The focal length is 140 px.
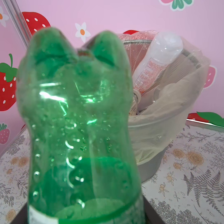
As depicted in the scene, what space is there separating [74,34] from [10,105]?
0.398 metres

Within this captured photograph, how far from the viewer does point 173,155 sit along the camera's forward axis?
0.459m

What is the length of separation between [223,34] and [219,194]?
355 millimetres

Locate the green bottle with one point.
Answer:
(76, 131)

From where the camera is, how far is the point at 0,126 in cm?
52.8

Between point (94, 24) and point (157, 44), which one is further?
point (94, 24)

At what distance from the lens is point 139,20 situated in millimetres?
406

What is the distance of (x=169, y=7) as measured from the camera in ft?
1.206

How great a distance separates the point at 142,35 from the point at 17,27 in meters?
0.516

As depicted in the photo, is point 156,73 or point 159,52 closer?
point 159,52

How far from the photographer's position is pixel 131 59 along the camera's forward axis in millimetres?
377

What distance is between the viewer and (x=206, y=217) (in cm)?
35.5

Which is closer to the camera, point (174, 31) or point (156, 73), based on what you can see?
point (156, 73)

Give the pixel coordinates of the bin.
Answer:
[155, 131]

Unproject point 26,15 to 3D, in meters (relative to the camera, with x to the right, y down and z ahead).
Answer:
(-0.344, -0.365, 0.505)

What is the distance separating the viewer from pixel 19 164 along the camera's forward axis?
0.466 meters

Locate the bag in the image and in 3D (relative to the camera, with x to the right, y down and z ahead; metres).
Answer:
(170, 103), at (0.074, -0.011, 0.197)

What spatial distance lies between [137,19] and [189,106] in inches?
12.13

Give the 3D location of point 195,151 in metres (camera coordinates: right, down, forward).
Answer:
(0.239, 0.110, 0.462)

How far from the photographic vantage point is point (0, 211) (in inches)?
14.50
